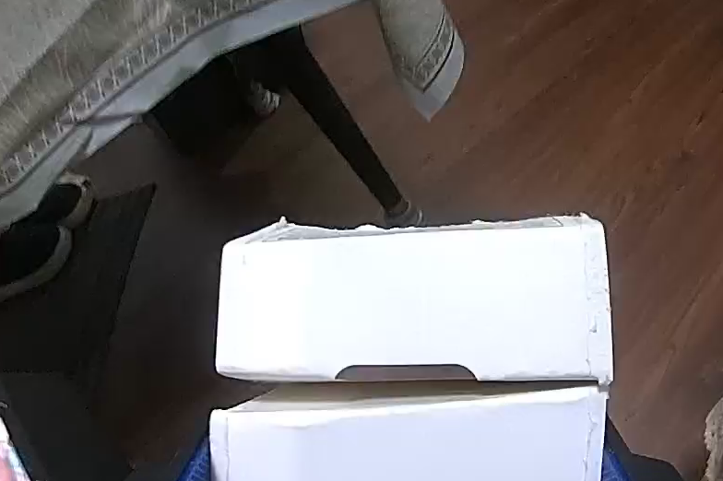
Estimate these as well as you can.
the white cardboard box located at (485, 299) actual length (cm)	7.4
